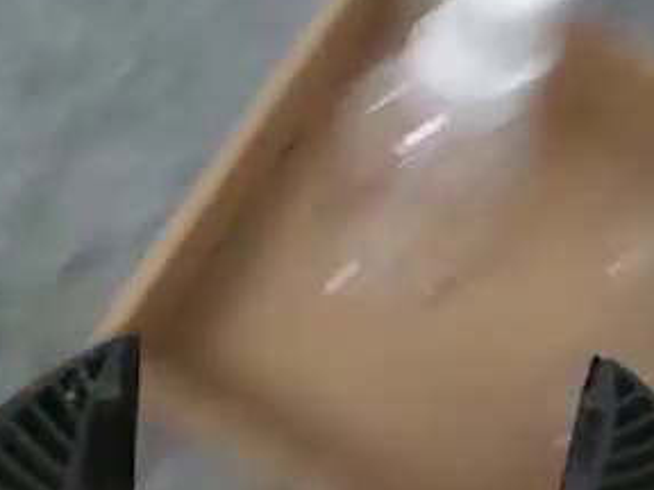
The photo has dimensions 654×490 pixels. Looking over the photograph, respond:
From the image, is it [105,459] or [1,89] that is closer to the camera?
[105,459]

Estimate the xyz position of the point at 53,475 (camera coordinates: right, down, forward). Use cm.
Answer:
(-2.8, 2.3, 10.4)

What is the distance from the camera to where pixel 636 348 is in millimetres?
368

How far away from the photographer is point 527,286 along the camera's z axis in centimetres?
37.3

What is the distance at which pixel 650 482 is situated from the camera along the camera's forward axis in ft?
0.341

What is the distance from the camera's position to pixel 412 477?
34.2cm

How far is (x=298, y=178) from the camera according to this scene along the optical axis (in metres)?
0.375

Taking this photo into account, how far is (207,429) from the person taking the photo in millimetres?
312

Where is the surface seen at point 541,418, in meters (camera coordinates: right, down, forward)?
(0.071, 0.058, 0.354)

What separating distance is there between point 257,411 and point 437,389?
0.062m

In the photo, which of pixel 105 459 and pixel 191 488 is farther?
pixel 191 488

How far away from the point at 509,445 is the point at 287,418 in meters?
0.074

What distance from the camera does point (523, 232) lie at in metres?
0.382

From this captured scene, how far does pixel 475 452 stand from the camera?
0.349 metres

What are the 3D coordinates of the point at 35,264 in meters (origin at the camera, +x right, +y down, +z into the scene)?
(-0.097, 0.007, 0.337)

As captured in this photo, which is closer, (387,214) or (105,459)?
(105,459)

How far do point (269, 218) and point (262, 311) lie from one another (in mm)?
35

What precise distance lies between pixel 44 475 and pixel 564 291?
292 millimetres

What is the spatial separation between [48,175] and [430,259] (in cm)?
13.8

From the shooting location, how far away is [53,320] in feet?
1.086

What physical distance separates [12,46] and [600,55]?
21.2cm
